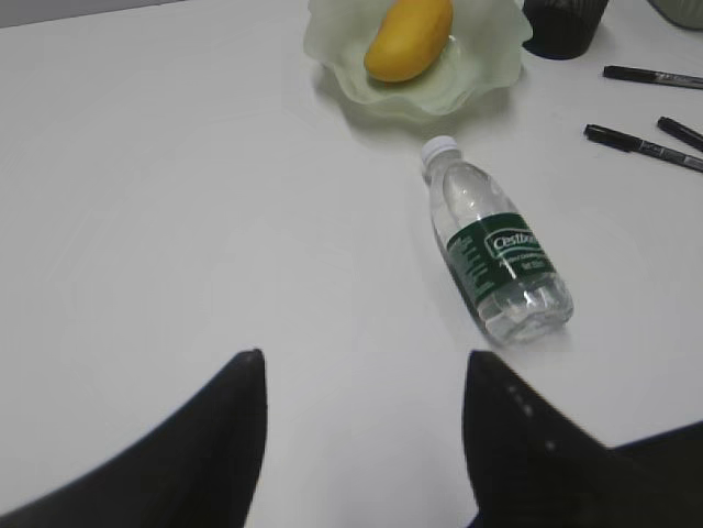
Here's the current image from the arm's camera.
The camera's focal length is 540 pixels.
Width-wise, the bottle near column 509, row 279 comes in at six centimetres.
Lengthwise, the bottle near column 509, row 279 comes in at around seventeen centimetres.
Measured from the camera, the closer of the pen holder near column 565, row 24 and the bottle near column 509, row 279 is the bottle.
